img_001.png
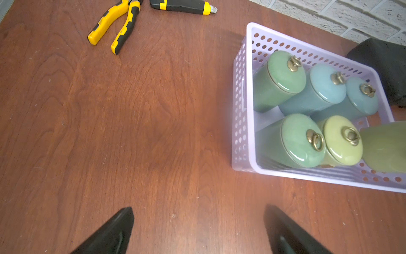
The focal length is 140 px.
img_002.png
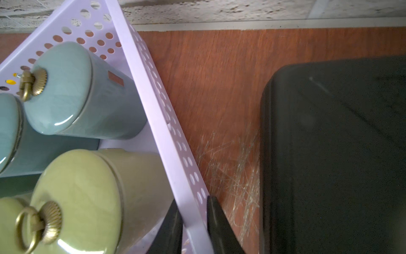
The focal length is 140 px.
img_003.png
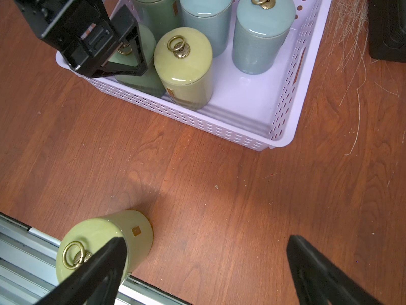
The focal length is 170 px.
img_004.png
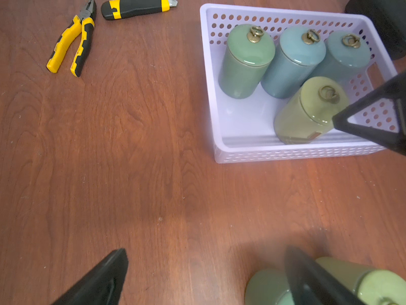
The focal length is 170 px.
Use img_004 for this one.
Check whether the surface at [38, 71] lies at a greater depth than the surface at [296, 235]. Yes.
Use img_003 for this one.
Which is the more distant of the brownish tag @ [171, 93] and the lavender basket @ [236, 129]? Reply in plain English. The brownish tag is deeper.
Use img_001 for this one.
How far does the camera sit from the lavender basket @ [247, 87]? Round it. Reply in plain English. About 0.22 m from the camera.
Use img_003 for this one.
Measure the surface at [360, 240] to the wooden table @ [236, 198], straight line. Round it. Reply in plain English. About 0.19 m.
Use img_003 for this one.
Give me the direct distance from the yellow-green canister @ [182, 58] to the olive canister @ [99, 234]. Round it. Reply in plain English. Approximately 0.21 m.
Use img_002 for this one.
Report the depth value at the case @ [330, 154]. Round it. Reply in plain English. Approximately 0.08 m.
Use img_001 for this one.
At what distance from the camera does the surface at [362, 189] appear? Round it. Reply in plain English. Close to 0.33 m.
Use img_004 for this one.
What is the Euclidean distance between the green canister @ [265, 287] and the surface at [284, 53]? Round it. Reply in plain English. My estimate is 0.32 m.
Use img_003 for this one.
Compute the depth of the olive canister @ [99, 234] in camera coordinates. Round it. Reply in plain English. The olive canister @ [99, 234] sits about 0.19 m away.
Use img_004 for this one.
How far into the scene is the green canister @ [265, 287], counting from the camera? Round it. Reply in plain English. About 0.20 m from the camera.
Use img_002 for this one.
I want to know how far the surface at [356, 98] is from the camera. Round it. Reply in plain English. It's 0.08 m away.
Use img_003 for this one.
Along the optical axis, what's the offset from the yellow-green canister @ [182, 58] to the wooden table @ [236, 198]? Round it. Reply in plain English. The wooden table @ [236, 198] is 0.06 m farther back.
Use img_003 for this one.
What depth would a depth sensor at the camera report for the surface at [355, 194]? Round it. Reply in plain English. Somewhere near 0.26 m.
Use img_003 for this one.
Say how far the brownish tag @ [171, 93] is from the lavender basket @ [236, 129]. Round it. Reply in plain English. Around 0.11 m.
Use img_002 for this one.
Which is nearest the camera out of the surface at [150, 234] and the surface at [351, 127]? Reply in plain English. The surface at [351, 127] is nearer.
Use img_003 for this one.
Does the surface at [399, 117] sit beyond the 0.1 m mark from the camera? Yes.
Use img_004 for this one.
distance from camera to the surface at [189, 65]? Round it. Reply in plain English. That's 0.36 m.
